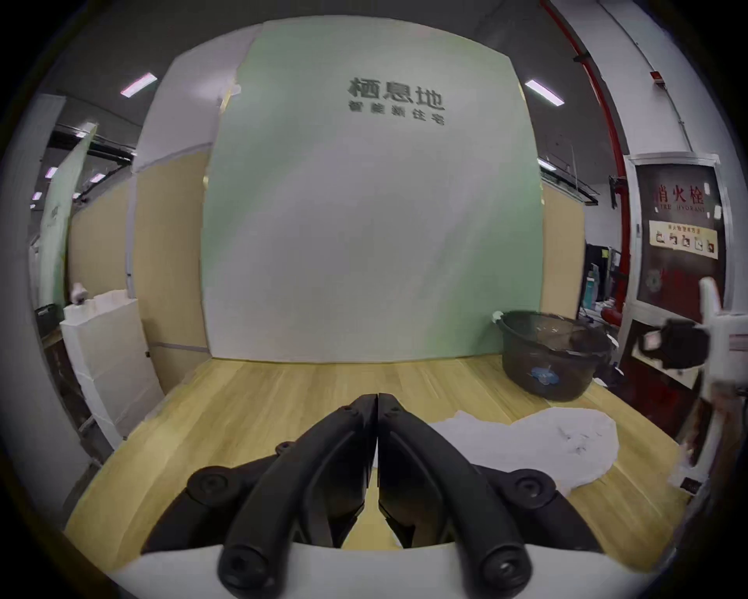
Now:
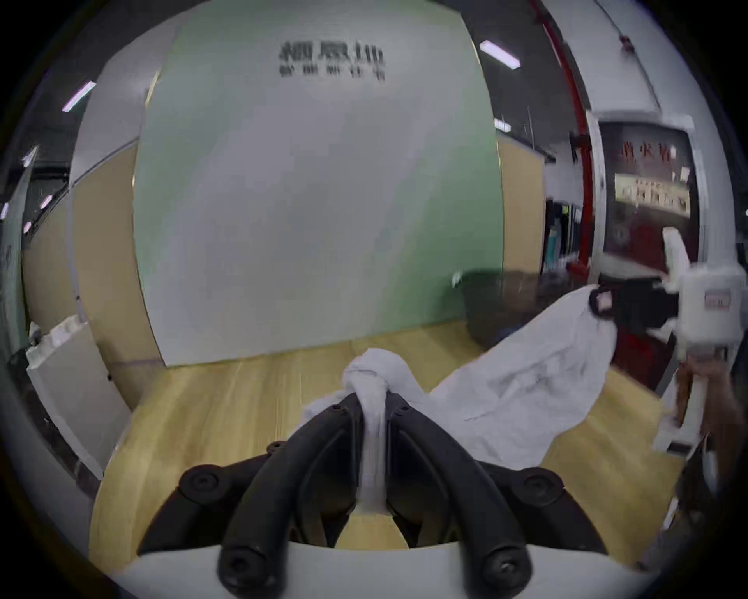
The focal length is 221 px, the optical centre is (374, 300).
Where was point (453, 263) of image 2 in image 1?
[494, 301]
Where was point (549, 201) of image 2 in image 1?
[589, 245]
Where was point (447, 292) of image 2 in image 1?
[487, 327]
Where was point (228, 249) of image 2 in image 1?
[292, 263]
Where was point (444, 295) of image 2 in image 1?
[484, 329]
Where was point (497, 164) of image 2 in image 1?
[541, 207]
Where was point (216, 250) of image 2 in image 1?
[280, 262]
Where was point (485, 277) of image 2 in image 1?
[522, 315]
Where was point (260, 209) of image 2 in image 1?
[326, 231]
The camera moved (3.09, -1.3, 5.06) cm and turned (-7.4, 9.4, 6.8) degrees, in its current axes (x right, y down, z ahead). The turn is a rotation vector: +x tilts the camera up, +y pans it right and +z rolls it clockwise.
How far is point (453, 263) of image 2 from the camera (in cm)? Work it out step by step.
In image 1: (494, 301)
Lens distortion: too large to triangulate
Depth ≈ 64.3 cm
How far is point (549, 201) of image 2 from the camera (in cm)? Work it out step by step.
In image 1: (589, 245)
Lens distortion: too large to triangulate
Depth ≈ 99.3 cm
